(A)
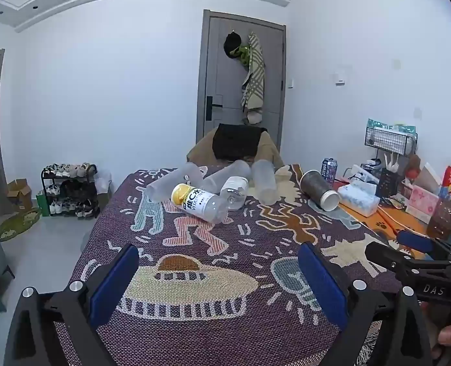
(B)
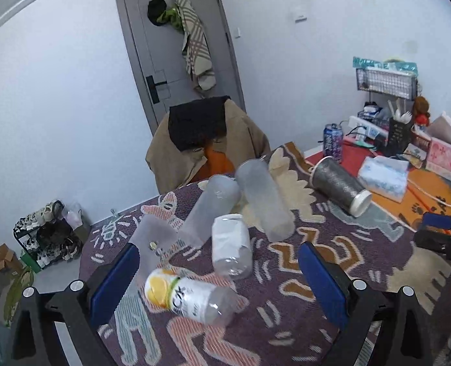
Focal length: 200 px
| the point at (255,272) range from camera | 31 cm |
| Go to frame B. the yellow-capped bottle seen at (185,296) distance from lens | 23 cm |
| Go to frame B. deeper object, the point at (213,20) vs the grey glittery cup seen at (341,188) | the point at (213,20) |
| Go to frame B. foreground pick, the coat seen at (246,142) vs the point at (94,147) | the coat seen at (246,142) |
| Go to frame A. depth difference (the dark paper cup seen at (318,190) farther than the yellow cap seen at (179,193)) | 9 cm |
